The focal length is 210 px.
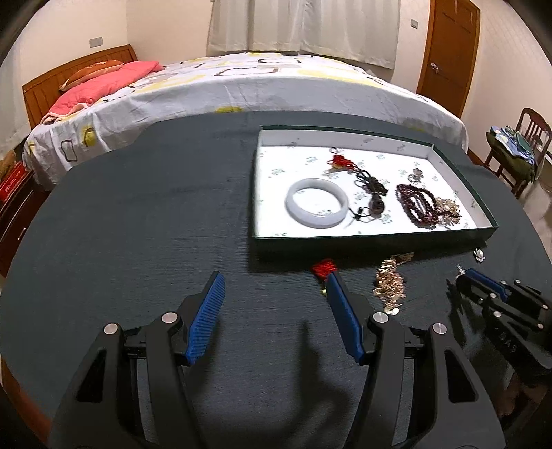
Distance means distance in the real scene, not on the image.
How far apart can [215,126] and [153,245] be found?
321 mm

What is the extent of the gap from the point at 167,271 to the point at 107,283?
0.237ft

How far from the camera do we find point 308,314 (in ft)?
0.50

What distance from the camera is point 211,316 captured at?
87mm

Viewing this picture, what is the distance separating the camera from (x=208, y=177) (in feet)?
0.87

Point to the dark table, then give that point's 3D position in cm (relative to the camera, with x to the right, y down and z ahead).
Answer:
(138, 214), at (-16.7, -1.1, 21.8)

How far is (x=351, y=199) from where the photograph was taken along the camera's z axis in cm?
23.9

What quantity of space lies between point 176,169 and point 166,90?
0.41 metres

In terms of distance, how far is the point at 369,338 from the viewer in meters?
0.06

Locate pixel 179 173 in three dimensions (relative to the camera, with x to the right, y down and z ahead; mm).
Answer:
(-135, -70, 271)

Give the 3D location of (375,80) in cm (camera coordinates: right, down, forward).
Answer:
(40.2, -57.7, 64.8)

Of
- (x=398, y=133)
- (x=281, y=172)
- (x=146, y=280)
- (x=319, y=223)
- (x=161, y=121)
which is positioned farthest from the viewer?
(x=161, y=121)

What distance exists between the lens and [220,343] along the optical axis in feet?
0.44

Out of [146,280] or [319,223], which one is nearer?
[146,280]

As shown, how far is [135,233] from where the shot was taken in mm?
199

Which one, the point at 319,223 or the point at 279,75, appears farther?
the point at 279,75

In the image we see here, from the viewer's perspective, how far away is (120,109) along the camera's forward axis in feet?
1.56

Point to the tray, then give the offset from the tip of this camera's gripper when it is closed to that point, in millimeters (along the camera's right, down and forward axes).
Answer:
[372,243], offset (83, -17, 38)

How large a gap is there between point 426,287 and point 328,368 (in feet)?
0.40
